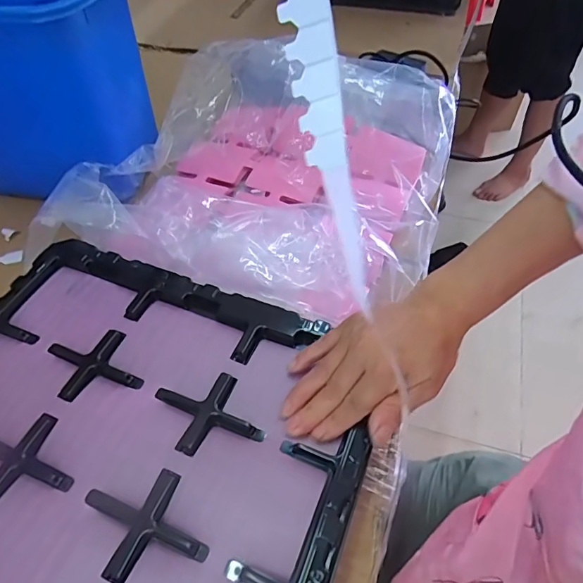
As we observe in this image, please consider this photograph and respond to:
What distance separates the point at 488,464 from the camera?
0.491 meters

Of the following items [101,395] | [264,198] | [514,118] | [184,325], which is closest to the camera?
[101,395]

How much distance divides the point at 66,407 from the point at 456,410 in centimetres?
107.4

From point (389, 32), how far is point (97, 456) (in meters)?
0.887

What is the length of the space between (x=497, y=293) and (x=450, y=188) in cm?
138.6

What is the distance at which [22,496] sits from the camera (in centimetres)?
29.8

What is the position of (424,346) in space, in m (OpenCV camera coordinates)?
(0.088, 0.036, 0.300)

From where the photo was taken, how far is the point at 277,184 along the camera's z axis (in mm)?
543

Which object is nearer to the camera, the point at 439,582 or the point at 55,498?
the point at 55,498

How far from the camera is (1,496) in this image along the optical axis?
29.7 centimetres

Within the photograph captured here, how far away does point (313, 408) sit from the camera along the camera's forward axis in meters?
0.319

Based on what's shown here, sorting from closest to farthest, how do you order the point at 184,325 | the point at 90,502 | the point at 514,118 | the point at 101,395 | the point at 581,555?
the point at 581,555 → the point at 90,502 → the point at 101,395 → the point at 184,325 → the point at 514,118

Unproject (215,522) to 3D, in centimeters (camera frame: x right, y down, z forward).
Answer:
(-4.8, 14.6, 28.7)

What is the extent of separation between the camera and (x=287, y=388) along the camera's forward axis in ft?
1.140

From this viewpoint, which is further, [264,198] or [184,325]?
[264,198]

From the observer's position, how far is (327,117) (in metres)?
0.254

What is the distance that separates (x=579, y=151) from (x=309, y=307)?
227 mm

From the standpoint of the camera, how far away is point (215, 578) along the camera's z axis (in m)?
0.268

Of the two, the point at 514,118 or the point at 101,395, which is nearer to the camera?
the point at 101,395

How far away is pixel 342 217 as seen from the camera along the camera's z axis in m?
0.265

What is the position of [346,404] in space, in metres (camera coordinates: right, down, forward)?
(0.038, 0.078, 0.311)

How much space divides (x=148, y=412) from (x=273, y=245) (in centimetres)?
17.8

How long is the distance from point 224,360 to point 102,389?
0.094 meters
